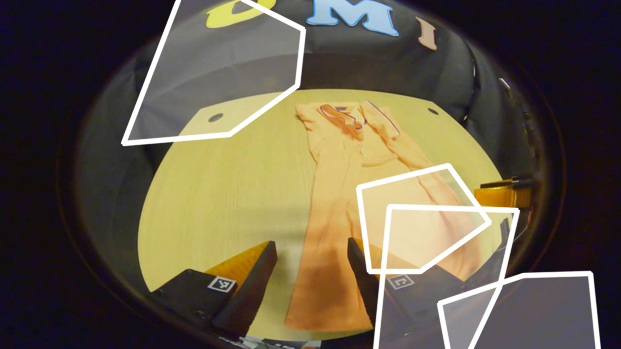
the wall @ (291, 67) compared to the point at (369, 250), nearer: The point at (369, 250).
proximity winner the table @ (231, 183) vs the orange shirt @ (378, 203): The orange shirt.
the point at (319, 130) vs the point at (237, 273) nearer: The point at (237, 273).
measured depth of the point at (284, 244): 6.7 inches.
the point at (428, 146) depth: 11.3 inches.
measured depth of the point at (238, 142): 12.4 inches.
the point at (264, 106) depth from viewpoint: 18.4 inches.
